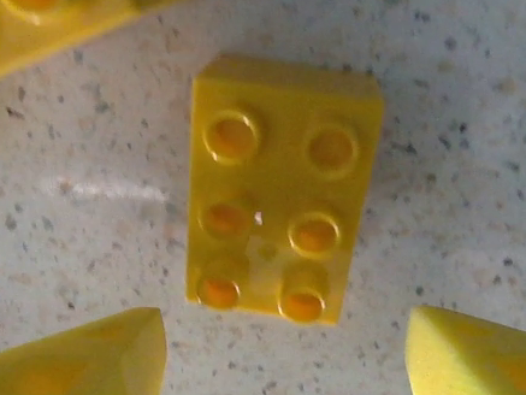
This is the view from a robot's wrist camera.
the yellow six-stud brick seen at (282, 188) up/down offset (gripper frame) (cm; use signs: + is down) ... -3.0
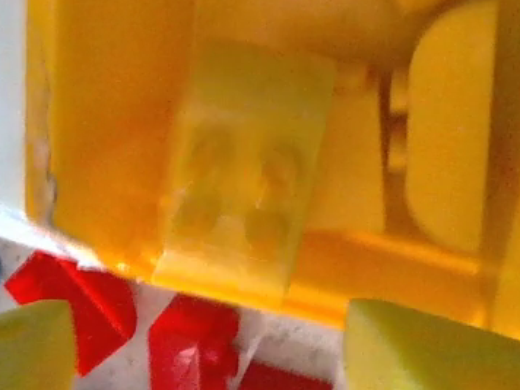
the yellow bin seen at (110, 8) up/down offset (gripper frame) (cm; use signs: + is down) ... -3.3
